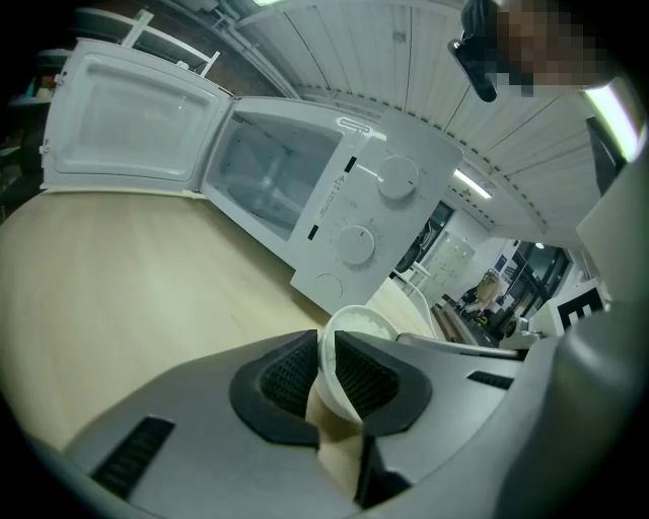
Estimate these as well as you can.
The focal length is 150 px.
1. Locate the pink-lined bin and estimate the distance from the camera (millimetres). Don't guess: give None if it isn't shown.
None
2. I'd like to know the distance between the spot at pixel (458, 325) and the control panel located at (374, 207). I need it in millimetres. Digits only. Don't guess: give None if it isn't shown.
4044
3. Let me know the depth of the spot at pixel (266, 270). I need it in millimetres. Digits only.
228
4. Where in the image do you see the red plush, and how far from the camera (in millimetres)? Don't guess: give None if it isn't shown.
None
